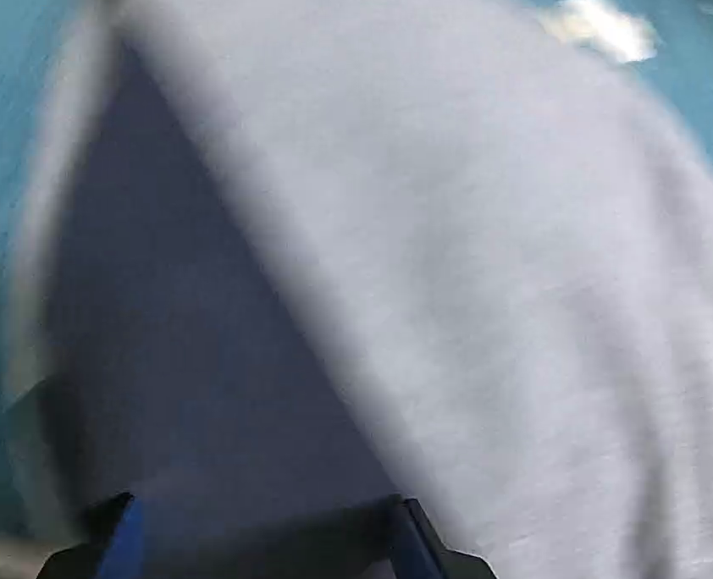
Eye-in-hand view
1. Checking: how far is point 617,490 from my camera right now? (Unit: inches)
5.8
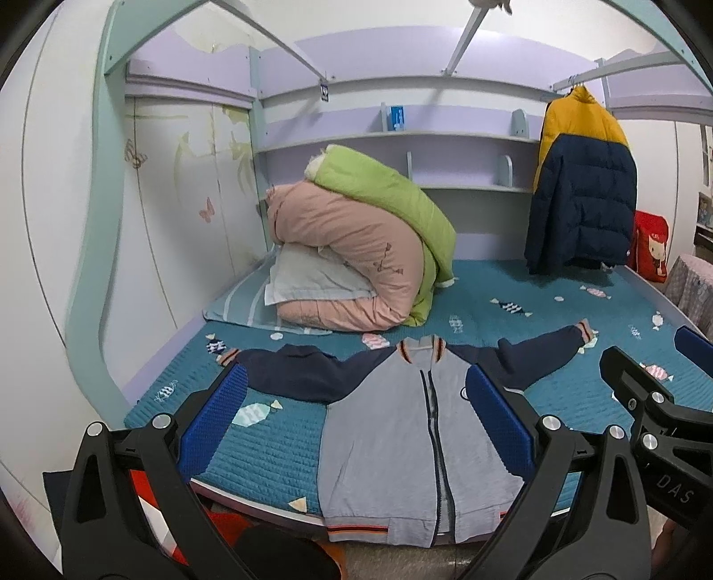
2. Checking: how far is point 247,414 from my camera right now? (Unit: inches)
22.5
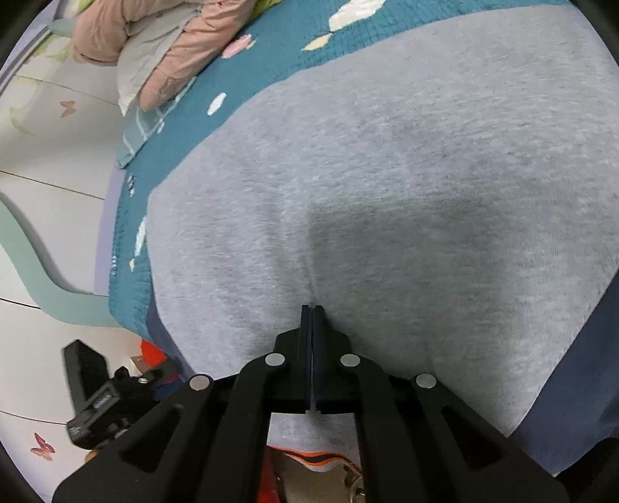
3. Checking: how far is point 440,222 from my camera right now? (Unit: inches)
3.5
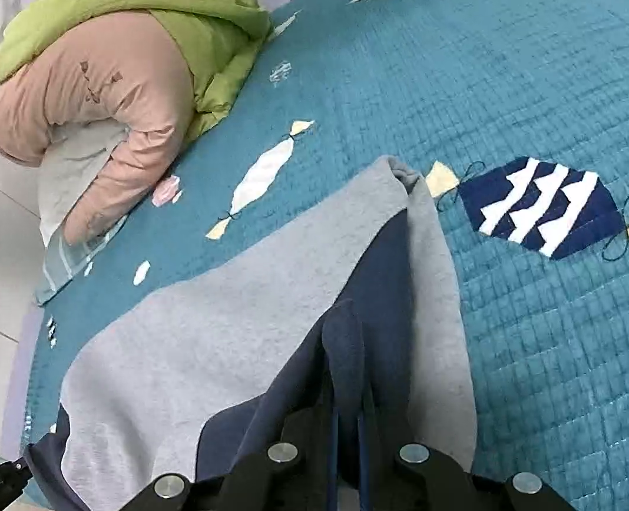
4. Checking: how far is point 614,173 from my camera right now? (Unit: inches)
6.0
